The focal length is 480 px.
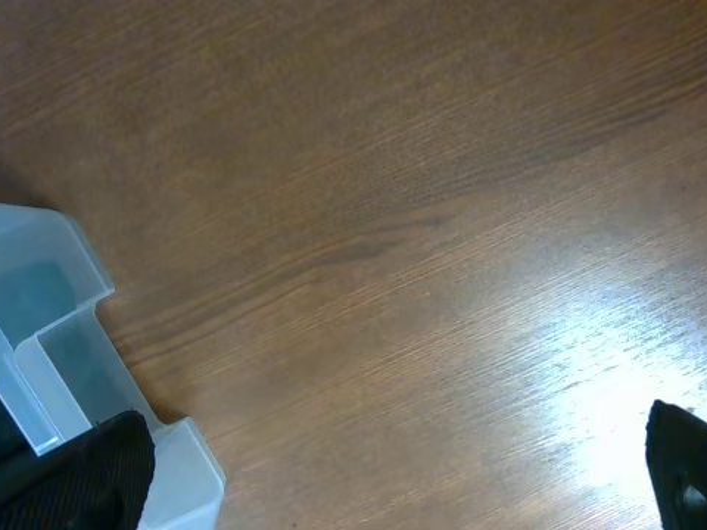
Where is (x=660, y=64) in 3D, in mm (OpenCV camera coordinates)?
(208, -137, 310)

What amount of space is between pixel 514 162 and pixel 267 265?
184 millimetres

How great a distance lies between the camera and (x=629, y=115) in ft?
1.034

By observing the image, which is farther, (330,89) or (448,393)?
(448,393)

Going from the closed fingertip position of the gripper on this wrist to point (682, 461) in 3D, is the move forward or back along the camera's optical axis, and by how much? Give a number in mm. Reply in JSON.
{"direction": "back", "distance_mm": 17}

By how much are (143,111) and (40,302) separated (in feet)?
0.445

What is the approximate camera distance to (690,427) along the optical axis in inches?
3.02

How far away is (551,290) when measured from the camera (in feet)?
1.092

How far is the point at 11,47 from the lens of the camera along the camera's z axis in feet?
1.038

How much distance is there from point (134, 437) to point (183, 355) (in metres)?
0.264

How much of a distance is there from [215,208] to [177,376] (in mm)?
122

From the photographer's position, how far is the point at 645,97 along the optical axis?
31.3 centimetres

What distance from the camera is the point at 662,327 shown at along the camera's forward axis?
0.335 m

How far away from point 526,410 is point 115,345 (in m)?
0.298

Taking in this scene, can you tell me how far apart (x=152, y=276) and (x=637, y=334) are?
34.7 centimetres

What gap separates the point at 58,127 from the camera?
1.059 feet

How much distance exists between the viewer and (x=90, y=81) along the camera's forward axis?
318 millimetres

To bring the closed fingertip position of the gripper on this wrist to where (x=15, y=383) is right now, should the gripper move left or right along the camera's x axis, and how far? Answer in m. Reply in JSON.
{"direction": "left", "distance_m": 0.146}

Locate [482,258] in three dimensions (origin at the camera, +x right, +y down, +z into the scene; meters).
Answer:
(0.091, -0.005, 0.330)

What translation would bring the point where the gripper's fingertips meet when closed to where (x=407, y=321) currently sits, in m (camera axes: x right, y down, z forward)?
(0.034, 0.006, 0.243)

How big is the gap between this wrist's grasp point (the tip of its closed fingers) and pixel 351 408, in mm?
262

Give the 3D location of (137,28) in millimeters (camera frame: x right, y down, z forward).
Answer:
(-139, -153, 313)

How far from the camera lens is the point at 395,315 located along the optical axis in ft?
1.105

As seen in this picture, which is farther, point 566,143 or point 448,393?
point 448,393
